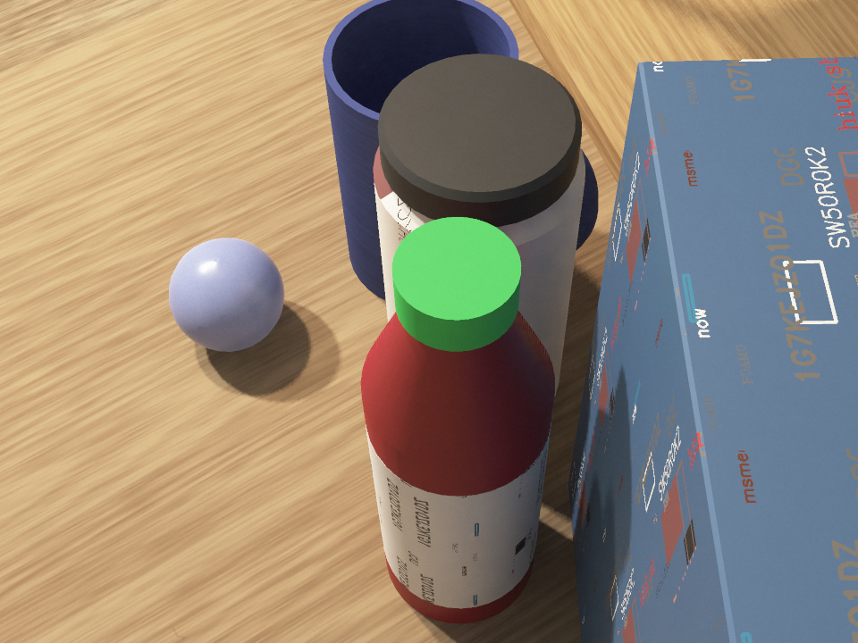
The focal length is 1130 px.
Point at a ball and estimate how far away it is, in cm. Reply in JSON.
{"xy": [226, 295], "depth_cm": 41.6}
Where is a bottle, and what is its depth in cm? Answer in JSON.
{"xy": [458, 423], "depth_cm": 28.1}
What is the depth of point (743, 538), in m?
0.181
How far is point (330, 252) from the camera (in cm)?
47.6
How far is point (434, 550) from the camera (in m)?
0.335
